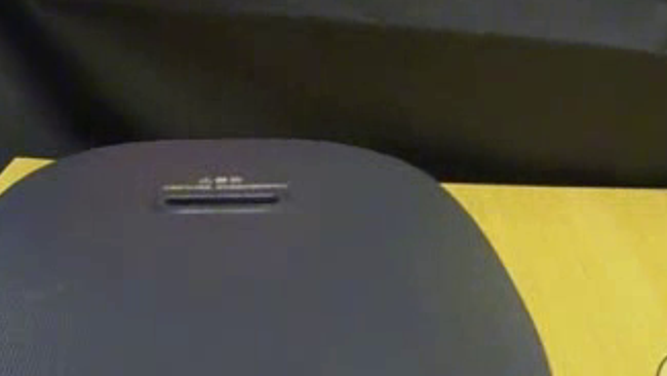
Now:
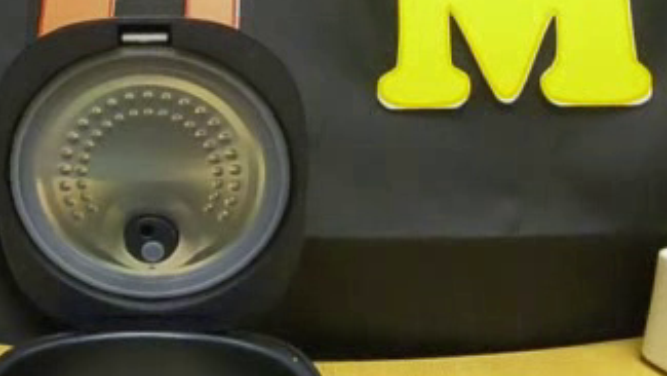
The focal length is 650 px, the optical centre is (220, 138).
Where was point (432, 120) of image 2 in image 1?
out of view
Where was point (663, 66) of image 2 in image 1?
out of view
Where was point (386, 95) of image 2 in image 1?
out of view
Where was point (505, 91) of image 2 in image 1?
out of view
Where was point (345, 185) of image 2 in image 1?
out of view
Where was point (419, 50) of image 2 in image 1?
out of view
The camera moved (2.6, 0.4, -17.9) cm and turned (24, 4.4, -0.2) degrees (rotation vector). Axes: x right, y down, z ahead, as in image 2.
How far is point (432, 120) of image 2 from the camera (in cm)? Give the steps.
Match in image 1: out of view, so can't triangulate
Depth ≈ 71.8 cm
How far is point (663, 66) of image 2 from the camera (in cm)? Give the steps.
Match in image 1: out of view, so can't triangulate
Depth ≈ 63.5 cm
